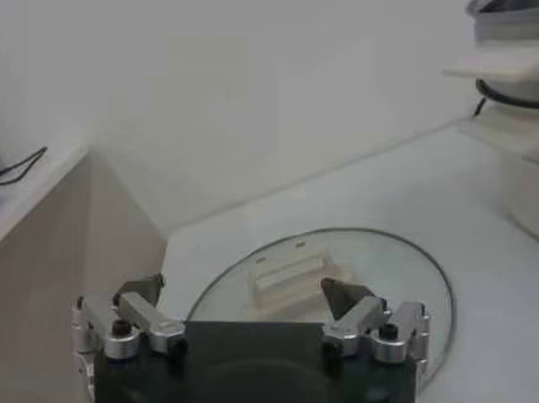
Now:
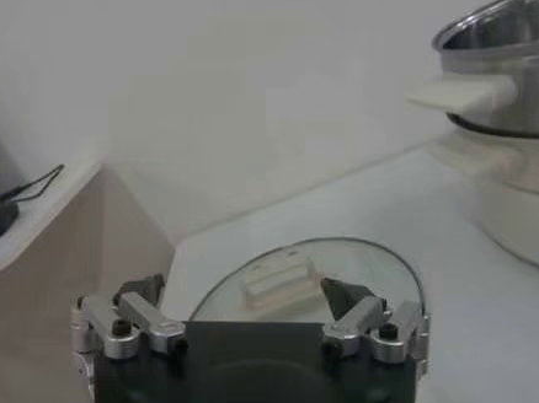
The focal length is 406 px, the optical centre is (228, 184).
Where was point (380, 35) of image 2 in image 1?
[390, 13]
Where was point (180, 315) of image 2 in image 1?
[176, 310]
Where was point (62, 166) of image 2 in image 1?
[44, 149]
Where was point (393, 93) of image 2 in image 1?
[401, 77]
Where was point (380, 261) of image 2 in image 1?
[398, 252]
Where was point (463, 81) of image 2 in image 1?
[512, 47]
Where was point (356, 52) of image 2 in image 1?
[364, 31]
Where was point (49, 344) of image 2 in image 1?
[29, 342]
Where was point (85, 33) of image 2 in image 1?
[72, 2]
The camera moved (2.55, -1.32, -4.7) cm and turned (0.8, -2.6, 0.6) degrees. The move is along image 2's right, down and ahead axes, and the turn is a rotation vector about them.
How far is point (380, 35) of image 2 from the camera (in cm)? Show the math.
Match in image 1: (390, 13)
Lens distortion: small
Corrected for the turn = (390, 13) rotated by (-0.8, 2.6, -0.6) degrees = (409, 15)
Disparity in x = 409 − 380 = 29 px
Pixels from centre = 409 − 228 = 181 px
Depth = (focal length × move right − pixels from centre × move ahead) / disparity = (406 × 2.55 − 181 × (-4.7)) / 29 = (1035.3 − (-850.7)) / 29 = 1886 / 29 = 65.0 cm
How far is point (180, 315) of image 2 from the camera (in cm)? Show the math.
Match in image 1: (176, 310)
Lens distortion: small
Corrected for the turn = (176, 310) rotated by (-0.8, 2.6, -0.6) degrees = (196, 316)
Disparity in x = 196 − 180 = 16 px
Pixels from centre = 196 − 228 = -32 px
Depth = (focal length × move right − pixels from centre × move ahead) / disparity = (406 × 2.55 − (-32) × (-4.7)) / 16 = (1035.3 − 150.4) / 16 = 884.9 / 16 = 55.3 cm
